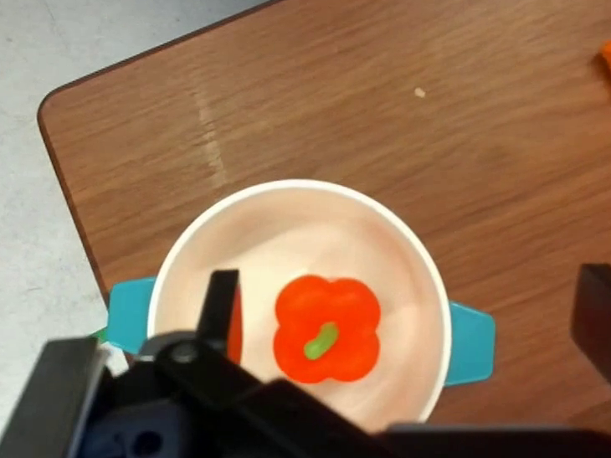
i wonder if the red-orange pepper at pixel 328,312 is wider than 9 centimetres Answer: no
